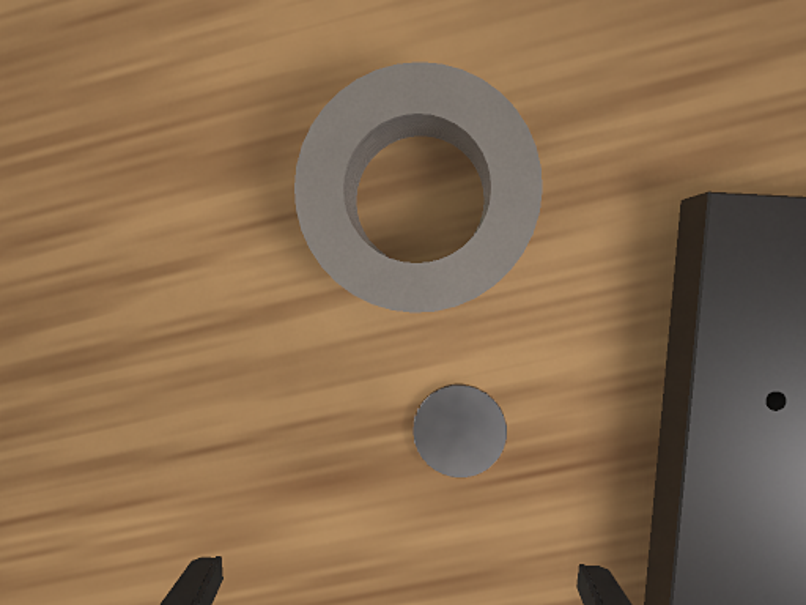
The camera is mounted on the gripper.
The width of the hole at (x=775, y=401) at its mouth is 0.4 centimeters.
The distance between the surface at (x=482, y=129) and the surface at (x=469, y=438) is 7.4 centimeters.
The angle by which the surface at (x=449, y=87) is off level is 0°.
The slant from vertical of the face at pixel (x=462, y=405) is 90°.
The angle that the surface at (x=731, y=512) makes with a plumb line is 90°.
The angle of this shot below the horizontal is 85°.
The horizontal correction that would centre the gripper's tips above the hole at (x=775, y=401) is 8.5 centimeters.
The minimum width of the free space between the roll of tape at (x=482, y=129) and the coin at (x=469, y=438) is 2.0 centimeters.
